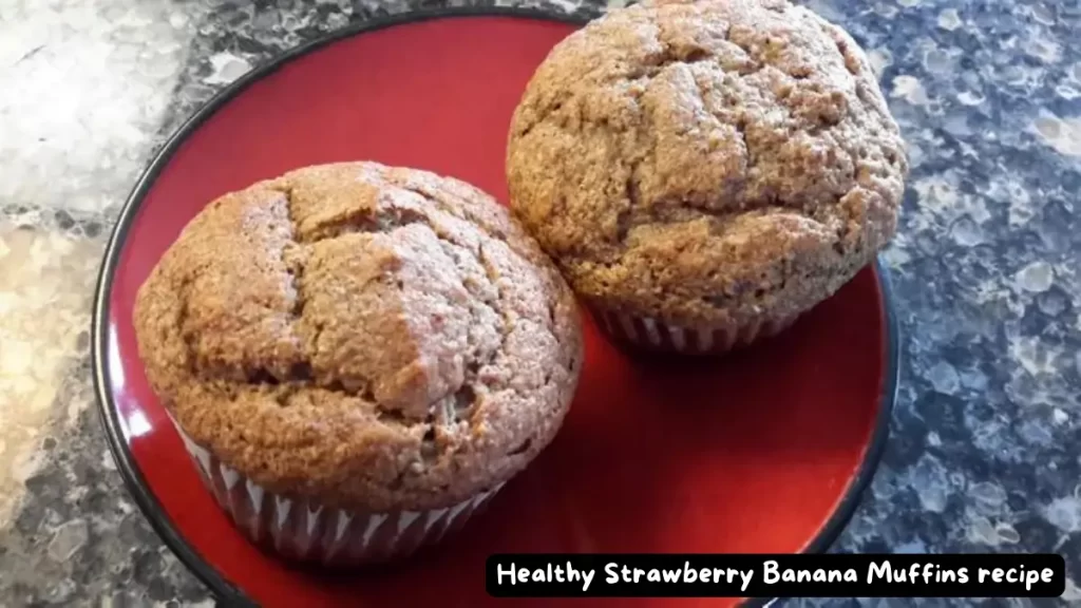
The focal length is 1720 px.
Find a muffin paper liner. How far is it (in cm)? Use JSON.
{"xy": [322, 520], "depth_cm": 31.6}
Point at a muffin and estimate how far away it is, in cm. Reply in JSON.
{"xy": [358, 357], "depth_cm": 30.4}
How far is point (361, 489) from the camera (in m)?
0.301
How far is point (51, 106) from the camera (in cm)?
42.0
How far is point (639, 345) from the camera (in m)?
0.365
